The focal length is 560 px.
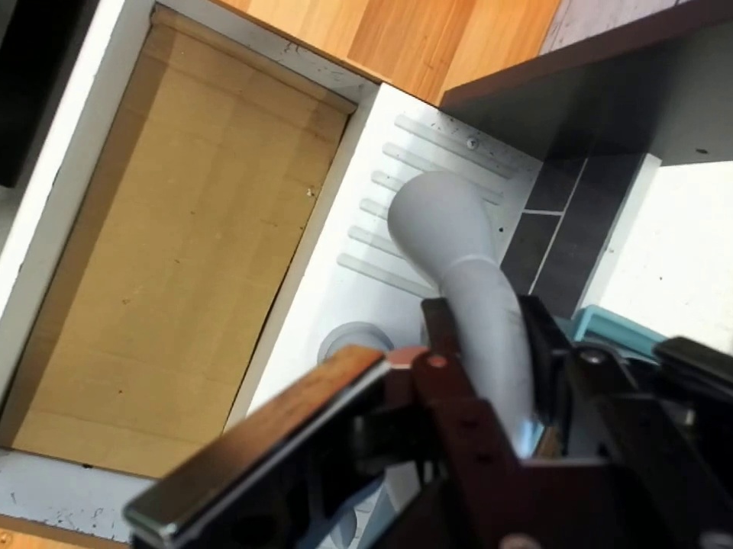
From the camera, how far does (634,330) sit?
7.63 inches

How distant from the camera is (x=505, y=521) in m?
0.072

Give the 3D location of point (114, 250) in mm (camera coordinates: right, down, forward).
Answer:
(-181, -17, 413)

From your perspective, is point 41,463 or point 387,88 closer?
point 387,88

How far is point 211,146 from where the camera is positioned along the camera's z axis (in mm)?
417

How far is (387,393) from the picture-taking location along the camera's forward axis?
0.117 metres

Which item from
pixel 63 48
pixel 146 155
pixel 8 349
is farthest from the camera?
pixel 63 48

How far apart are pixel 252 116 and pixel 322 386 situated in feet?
1.130

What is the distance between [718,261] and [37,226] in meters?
1.130

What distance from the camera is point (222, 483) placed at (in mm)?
89

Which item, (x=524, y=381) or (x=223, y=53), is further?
(x=223, y=53)

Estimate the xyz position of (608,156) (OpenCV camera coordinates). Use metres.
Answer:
(0.130, -0.063, 0.295)

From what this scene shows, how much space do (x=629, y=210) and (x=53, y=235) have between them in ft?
1.132

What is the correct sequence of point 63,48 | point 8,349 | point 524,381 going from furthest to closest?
point 63,48 → point 8,349 → point 524,381

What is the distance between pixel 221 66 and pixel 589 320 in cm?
32.6

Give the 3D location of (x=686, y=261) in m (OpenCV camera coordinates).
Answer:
(0.611, -0.026, 1.044)

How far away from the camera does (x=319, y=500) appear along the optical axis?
10.1cm

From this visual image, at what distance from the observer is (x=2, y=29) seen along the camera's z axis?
81.4 cm

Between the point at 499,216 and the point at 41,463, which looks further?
the point at 41,463

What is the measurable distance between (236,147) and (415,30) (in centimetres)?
16.0

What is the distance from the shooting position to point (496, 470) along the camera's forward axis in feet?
0.274

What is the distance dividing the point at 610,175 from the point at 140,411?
0.366 m

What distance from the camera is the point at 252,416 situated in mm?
106
